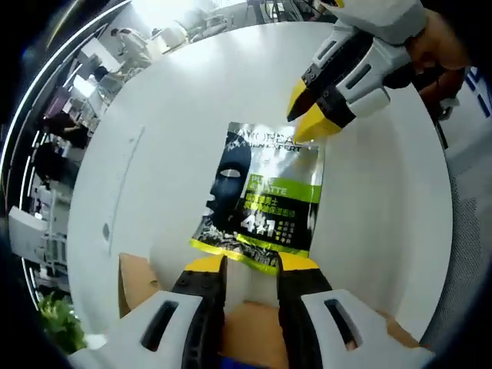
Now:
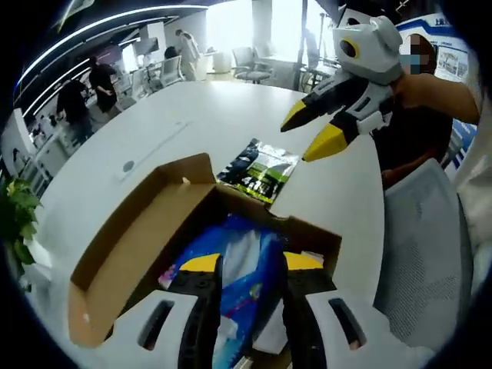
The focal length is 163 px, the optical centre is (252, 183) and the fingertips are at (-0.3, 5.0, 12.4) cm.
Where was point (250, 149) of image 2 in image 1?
[232, 147]
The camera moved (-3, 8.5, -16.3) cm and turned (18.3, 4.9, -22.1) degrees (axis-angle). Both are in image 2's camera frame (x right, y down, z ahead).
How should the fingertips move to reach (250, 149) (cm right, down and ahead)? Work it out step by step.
Same point in image 1: (232, 147)
Lens distortion: small
With the camera's turn undone = (232, 147) rotated by (-18.3, -4.9, 22.1) degrees = (224, 191)
Parallax in y = 191 − 149 = 42 px
Pixels from centre = 191 − 183 = 8 px
Depth = (focal length × move down − pixels from centre × move ahead) / parallax = (163 × 8.5 − 8 × (-16.3)) / 42 = (1385.5 − (-130.4)) / 42 = 1515.9 / 42 = 36.1 cm
Right of the camera = (x − centre x) × depth / focal length = (250 − 252) × 36.1 / 163 = -0.4 cm
Down from the camera = (y − centre y) × depth / focal length = (149 − 183) × 36.1 / 163 = -7.5 cm
From the fingertips = (right, down, depth) − fingertips = (-0.4, -7.5, 36.1) − (-0.3, 5.0, 12.4) = (-0.1, -12.5, 23.7) cm
Between the fingers? no
